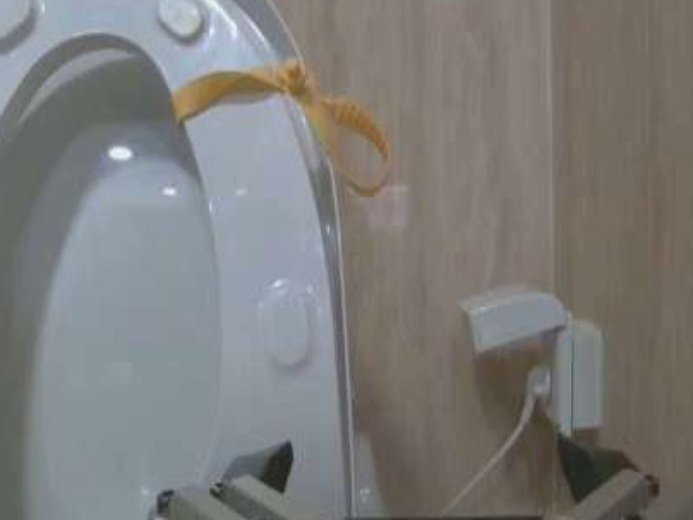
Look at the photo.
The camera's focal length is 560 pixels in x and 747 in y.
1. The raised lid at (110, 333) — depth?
approx. 0.456 meters
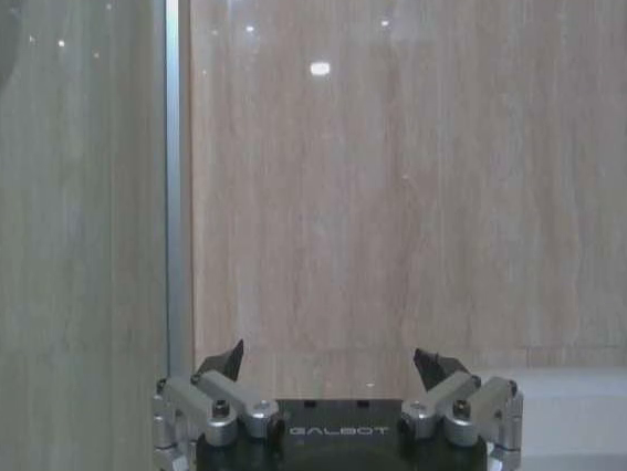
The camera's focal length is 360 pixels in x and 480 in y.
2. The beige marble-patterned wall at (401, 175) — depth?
approx. 0.608 meters
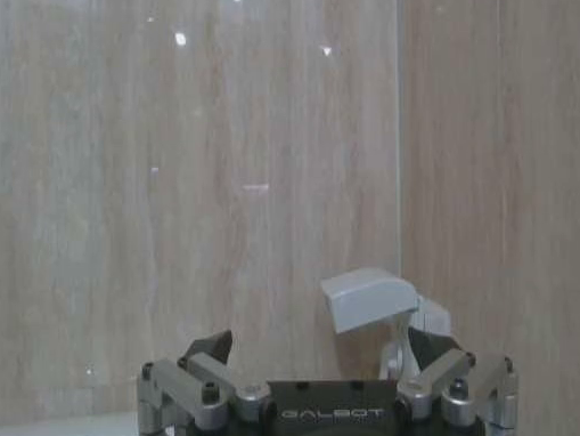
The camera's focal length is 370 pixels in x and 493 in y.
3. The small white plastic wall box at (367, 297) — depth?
approx. 0.426 meters
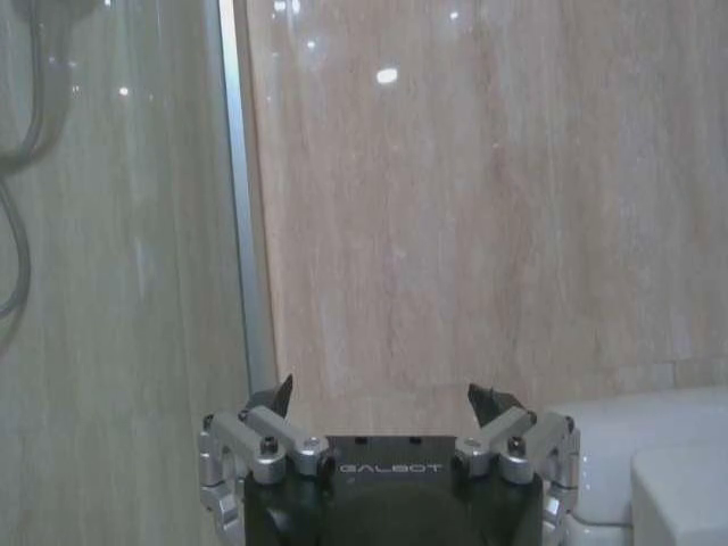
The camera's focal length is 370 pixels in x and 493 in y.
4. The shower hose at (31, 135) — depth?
approx. 0.594 meters
